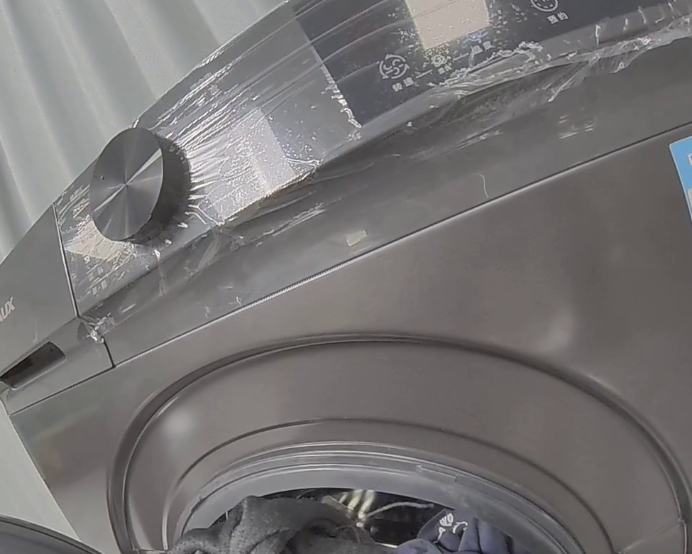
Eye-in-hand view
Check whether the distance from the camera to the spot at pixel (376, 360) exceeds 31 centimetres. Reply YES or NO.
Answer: NO
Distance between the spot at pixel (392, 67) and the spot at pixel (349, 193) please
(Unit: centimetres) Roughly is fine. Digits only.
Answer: 5
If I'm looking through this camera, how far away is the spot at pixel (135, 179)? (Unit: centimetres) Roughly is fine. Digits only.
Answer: 16
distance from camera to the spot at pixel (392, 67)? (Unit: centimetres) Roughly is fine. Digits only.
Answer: 14
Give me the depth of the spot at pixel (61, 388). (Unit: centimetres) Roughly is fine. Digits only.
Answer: 22
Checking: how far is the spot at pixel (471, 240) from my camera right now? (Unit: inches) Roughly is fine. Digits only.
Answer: 6
